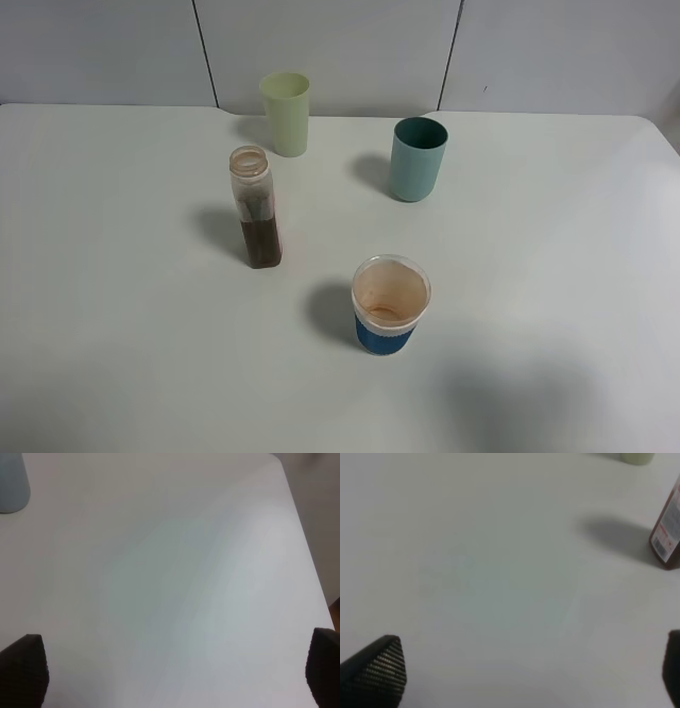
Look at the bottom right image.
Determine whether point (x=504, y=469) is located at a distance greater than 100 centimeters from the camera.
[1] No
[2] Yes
1
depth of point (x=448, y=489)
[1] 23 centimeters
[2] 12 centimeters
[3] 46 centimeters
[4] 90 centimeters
3
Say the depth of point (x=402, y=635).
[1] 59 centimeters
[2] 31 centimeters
2
